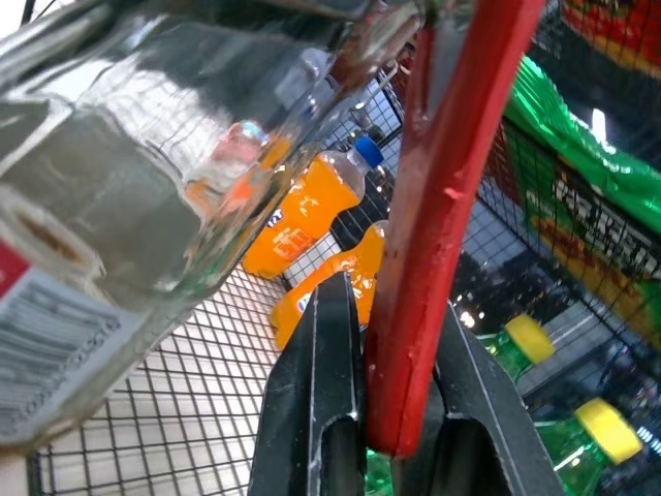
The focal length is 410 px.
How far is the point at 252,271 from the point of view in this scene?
41.9cm

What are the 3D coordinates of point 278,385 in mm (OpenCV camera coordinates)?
(-8, 23, 68)

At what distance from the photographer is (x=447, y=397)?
0.204 feet

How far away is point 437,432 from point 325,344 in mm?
23

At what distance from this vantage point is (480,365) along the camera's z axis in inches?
2.76

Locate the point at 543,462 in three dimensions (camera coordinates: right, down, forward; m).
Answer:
(0.030, 0.030, 0.057)

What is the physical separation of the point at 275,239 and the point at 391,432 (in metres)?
0.352

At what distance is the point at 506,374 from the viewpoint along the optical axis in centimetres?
7.0

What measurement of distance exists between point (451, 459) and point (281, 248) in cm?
35.8

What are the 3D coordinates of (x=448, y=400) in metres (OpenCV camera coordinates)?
(0.018, 0.023, 0.062)

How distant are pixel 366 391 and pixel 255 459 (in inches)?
0.75

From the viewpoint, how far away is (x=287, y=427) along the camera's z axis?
61 millimetres

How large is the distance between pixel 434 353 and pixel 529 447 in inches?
0.78

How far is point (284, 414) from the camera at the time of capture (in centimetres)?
6.3

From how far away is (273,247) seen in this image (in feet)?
1.339

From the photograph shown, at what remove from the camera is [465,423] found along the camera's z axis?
6.0 cm

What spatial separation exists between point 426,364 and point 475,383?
0.015 meters

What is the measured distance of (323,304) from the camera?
8.3 cm
